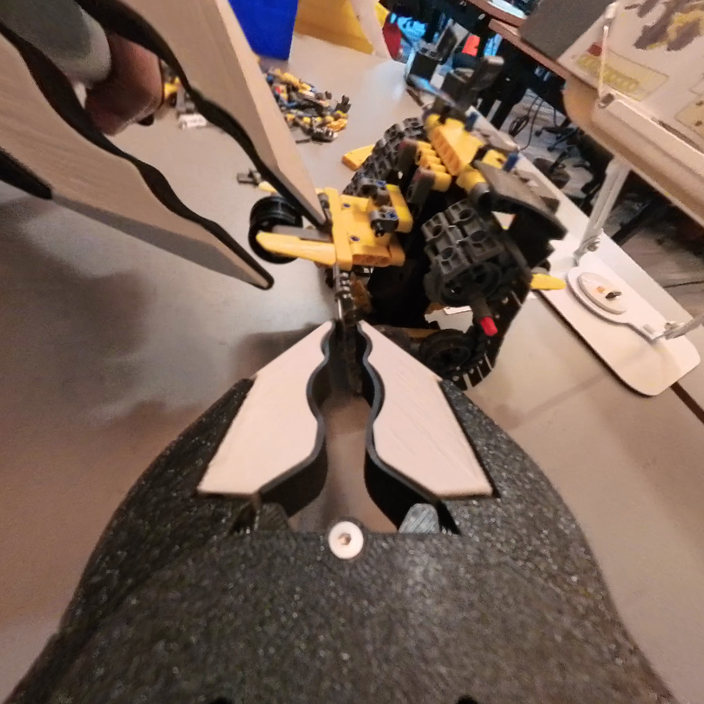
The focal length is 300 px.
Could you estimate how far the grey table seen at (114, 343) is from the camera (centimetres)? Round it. approximately 17 centimetres
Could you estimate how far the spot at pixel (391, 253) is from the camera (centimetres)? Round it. approximately 16 centimetres
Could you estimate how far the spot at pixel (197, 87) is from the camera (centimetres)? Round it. approximately 8 centimetres
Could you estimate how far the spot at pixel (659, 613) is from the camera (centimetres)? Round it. approximately 17 centimetres
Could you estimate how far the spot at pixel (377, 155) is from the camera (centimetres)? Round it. approximately 20 centimetres
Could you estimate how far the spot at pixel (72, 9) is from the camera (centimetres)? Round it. approximately 10 centimetres
